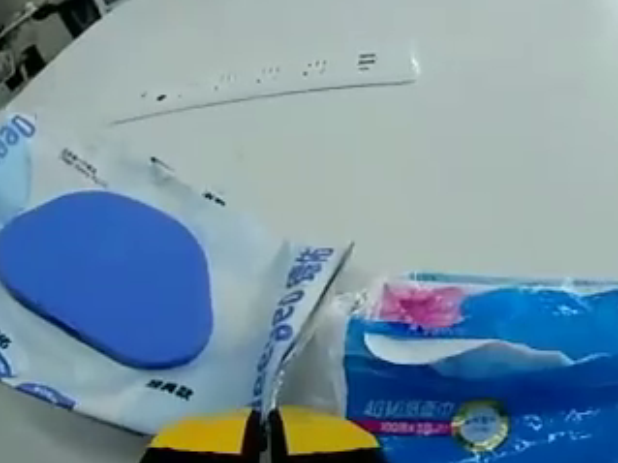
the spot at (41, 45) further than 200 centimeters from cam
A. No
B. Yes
B. Yes
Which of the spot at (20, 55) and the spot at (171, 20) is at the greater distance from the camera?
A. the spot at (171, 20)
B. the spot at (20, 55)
B. the spot at (20, 55)
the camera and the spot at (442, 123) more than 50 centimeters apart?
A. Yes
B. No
B. No
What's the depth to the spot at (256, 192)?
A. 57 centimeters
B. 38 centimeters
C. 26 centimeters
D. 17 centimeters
C. 26 centimeters
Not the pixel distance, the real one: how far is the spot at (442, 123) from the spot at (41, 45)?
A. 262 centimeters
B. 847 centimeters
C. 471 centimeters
C. 471 centimeters
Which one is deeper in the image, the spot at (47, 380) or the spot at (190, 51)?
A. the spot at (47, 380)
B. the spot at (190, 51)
B. the spot at (190, 51)
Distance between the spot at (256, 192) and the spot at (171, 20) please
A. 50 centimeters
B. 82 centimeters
A. 50 centimeters
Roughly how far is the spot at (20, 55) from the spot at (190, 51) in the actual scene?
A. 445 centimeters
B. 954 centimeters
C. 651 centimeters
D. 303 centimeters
A. 445 centimeters
